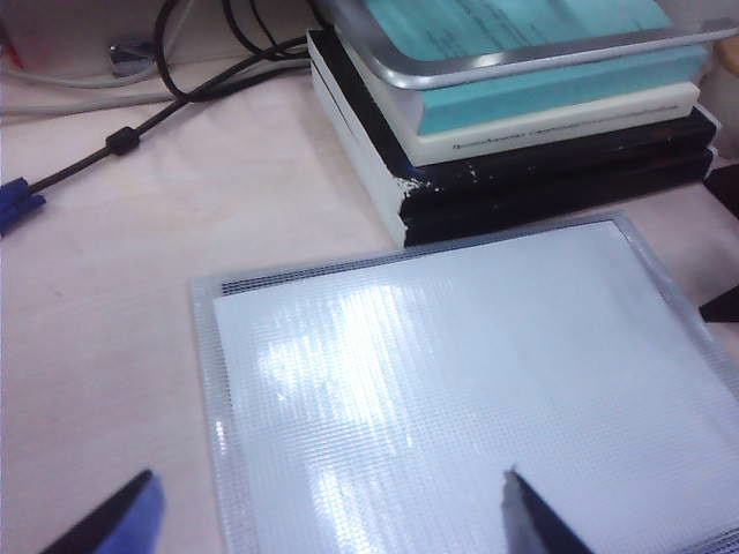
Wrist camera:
Could you figure out which of the spot at pixel column 252, row 222 and the spot at pixel column 328, row 449 is farther away? Reply in plain English. The more distant is the spot at pixel column 252, row 222.
Which one is farther, camera-wise: the spot at pixel column 393, row 191 or the spot at pixel column 706, row 147? Reply in plain English. Farther: the spot at pixel column 706, row 147
Which lies at the greater depth: the spot at pixel column 307, row 79 or the spot at pixel column 554, row 287? Reply in plain English. The spot at pixel column 307, row 79 is more distant.
From the camera, how far is the spot at pixel column 677, row 373? Reply in plain English. Roughly 13.4 in.
If you measured straight from the spot at pixel column 252, row 222 to the spot at pixel column 677, row 373 with a ruler, what would you get? Reply in plain English. It's about 12.0 in.
